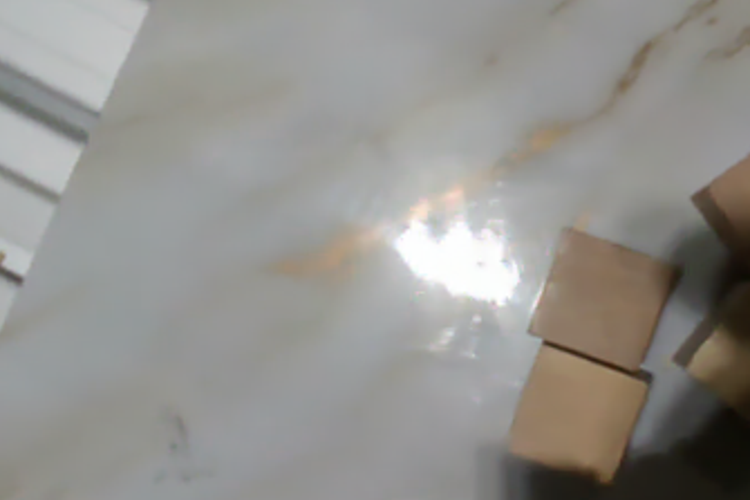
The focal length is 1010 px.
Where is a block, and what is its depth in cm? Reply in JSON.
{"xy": [610, 285], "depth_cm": 26.0}
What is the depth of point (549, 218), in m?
0.289
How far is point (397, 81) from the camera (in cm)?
29.0
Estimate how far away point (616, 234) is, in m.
0.289
